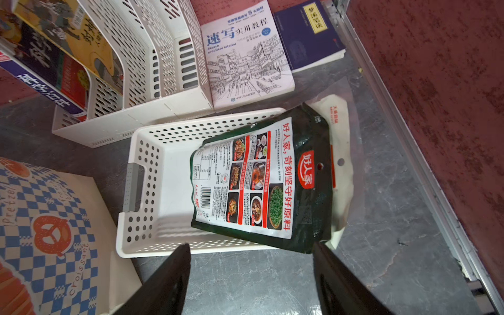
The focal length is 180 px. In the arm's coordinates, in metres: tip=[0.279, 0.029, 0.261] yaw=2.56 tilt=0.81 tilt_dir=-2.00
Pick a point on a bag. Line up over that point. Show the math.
Bag: at (261, 179)
Where the gripper would land: (268, 233)
Offset right in the picture ≈ -0.010 m
Offset up in the picture ≈ 0.073 m
Picture right, in the arm's axes = (cos(yaw), sin(yaw)) = (cos(2.56), sin(2.56)) = (-0.836, 0.549)
Picture up, in the arm's axes = (-sin(yaw), cos(yaw)) = (-0.549, -0.836)
Move = offset right × picture right + offset up × picture up = -0.010 × (-0.836, 0.549) + 0.073 × (-0.549, -0.836) = (-0.032, -0.067) m
Target = tip + move = (0.279, 0.029) + (-0.032, -0.067) = (0.247, -0.038) m
Distance to move = √((-0.032)² + (-0.067)²) = 0.074 m
Lined up to begin with (within 0.02 m)? 0.074 ≥ 0.02, so no
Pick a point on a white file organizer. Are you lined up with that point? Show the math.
White file organizer: at (151, 31)
Where the gripper would land: (268, 233)
Offset right in the picture ≈ -0.231 m
Offset up in the picture ≈ 0.363 m
Picture right, in the arm's axes = (cos(yaw), sin(yaw)) = (cos(2.56), sin(2.56)) = (-0.836, 0.549)
Picture up, in the arm's axes = (-sin(yaw), cos(yaw)) = (-0.549, -0.836)
Move = offset right × picture right + offset up × picture up = -0.231 × (-0.836, 0.549) + 0.363 × (-0.549, -0.836) = (-0.006, -0.430) m
Target = tip + move = (0.279, 0.029) + (-0.006, -0.430) = (0.273, -0.401) m
Distance to move = √((-0.006)² + (-0.430)²) = 0.430 m
Lined up (within 0.02 m)? 0.430 ≥ 0.02, so no
